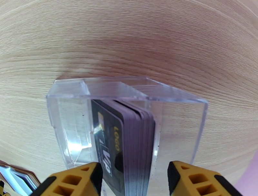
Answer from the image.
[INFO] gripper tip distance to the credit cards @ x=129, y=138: 3 centimetres.
